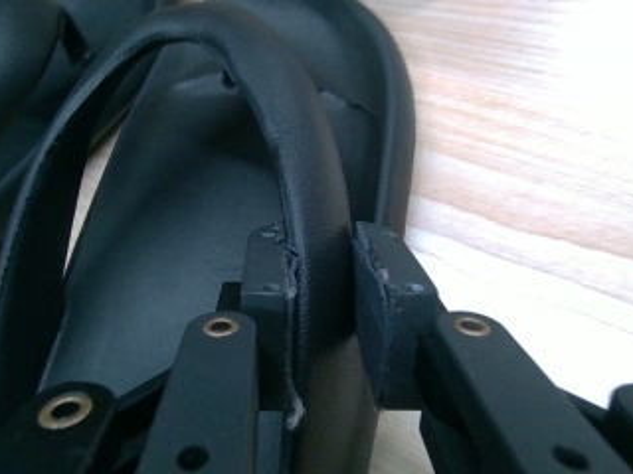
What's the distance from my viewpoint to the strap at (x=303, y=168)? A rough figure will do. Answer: 9 centimetres
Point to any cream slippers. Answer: not in the image
